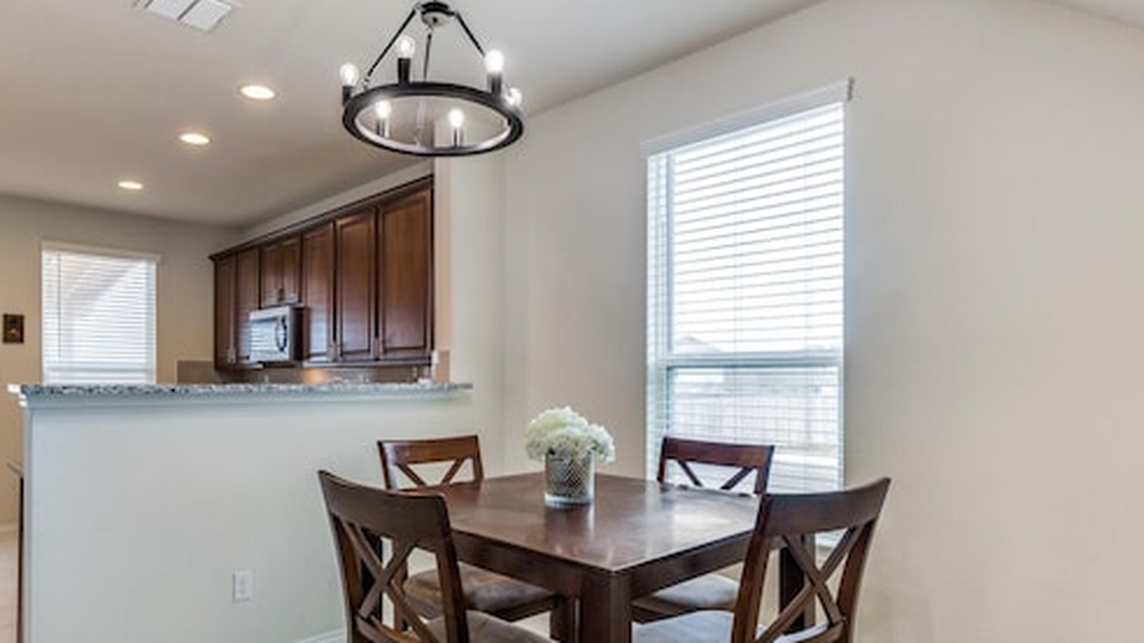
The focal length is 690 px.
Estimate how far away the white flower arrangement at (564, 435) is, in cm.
204.3
